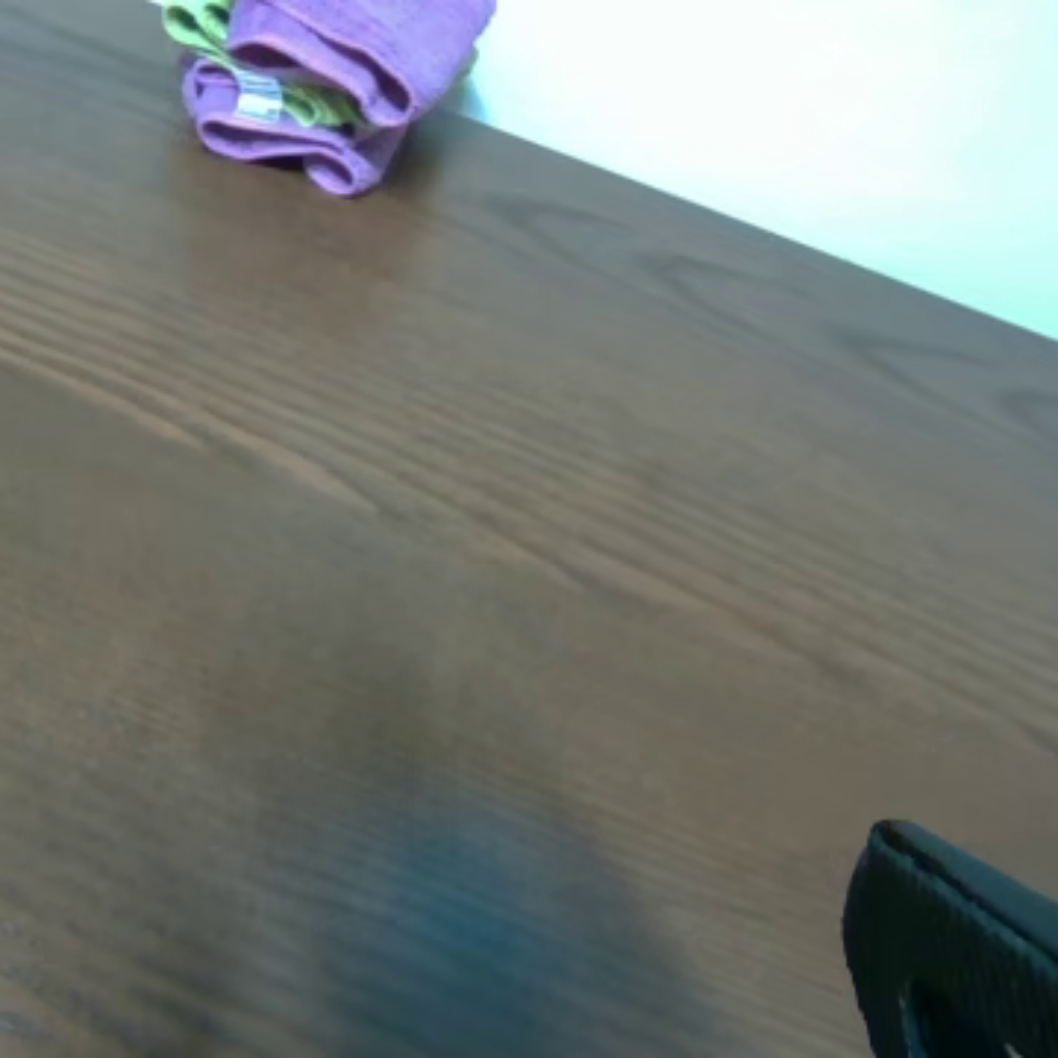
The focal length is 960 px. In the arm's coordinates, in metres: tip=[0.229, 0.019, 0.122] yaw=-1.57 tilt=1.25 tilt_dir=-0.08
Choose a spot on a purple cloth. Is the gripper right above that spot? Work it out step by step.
Purple cloth: pixel (348, 160)
Going straight down, the gripper lands: below the image
Gap right in the image ≈ -0.001 m
Gap up in the image ≈ 0.403 m
Image right, in the arm's axes = (cos(yaw), sin(yaw)) = (cos(-1.57), sin(-1.57)) = (0.001, -1.000)
Image up, in the arm's axes = (-sin(yaw), cos(yaw)) = (1.000, 0.001)
Move = gap right · image right + gap up · image up = -0.001 · (0.001, -1.000) + 0.403 · (1.000, 0.001) = (0.403, 0.001) m
Target = tip + move = (0.229, 0.019) + (0.403, 0.001) = (0.632, 0.020) m
Length of the move = √(0.403² + 0.001²) = 0.403 m
Lined up (within 0.02 m)? 0.403 ≥ 0.02, so no
